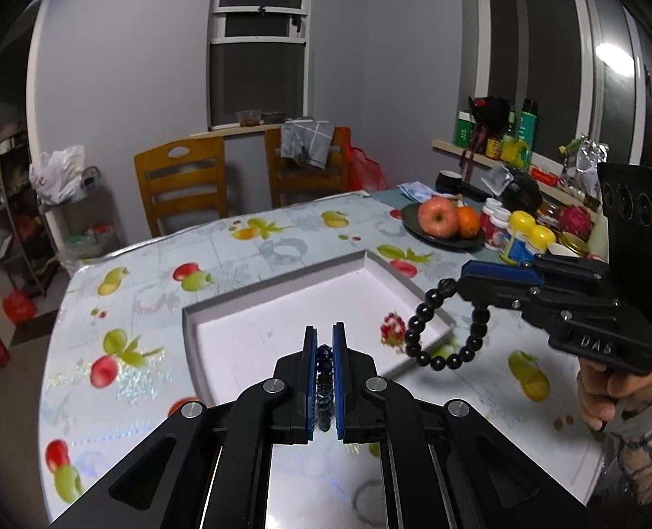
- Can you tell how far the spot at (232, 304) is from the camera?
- 34.1 centimetres
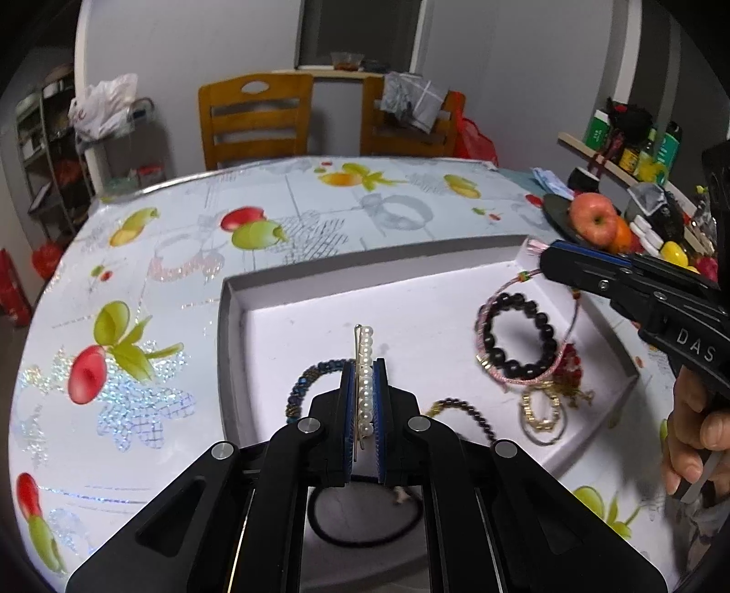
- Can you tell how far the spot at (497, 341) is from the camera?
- 20.7 centimetres
